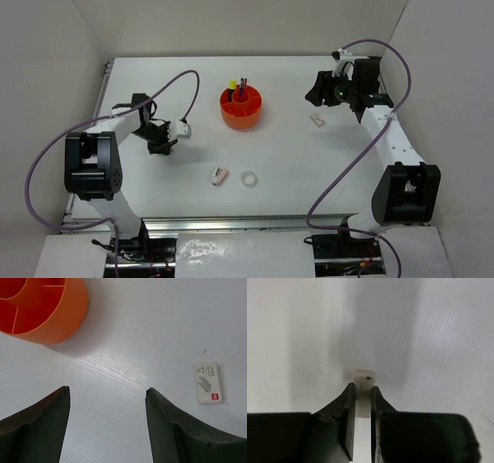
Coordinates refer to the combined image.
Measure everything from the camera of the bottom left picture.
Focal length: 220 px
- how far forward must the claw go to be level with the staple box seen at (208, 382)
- Still 9.4 centimeters.
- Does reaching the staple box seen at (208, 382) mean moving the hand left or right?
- From what I can see, right.
